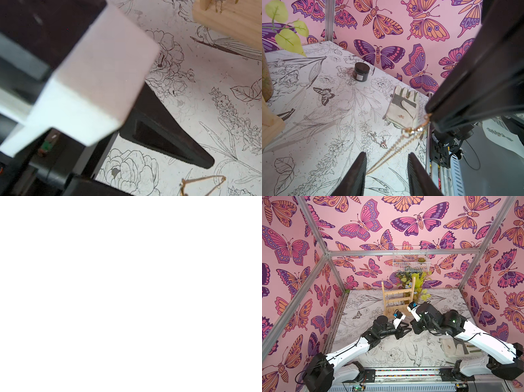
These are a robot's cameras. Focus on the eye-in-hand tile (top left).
### How far is pixel x=221, y=136 beyond pixel x=183, y=139 as seen from the camera? Use inches. A rough figure will do. Don't use digits.
Eight inches

### Camera-to-pixel x=243, y=81 range? Use inches. A rough figure will do. Don't use digits.
Fourteen inches

### How far into the scene is pixel x=177, y=182, counting from the camera? Use inches. A rough figure will do. Don't use digits.
Fourteen inches

### which of pixel x=139, y=10 and pixel x=250, y=5 does the camera see from farther away
Pixel x=139, y=10

### What's the distance from my viewpoint to pixel x=190, y=76? Use inches. A rough figure will do. Don't use digits.
Fifteen inches

### How far would I have to move to get from pixel x=177, y=182 to pixel x=243, y=81 in a straight line? Use inches. A rough figure will do. Don't use digits.
Eight inches

